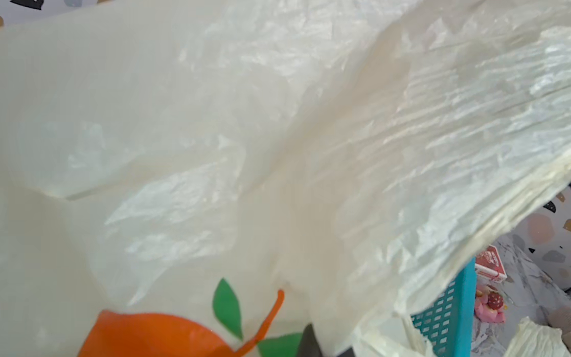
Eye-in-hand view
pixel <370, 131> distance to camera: 97mm.
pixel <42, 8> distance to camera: 454mm.
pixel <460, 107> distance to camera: 91mm.
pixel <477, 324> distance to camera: 475mm.
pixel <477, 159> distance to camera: 83mm.
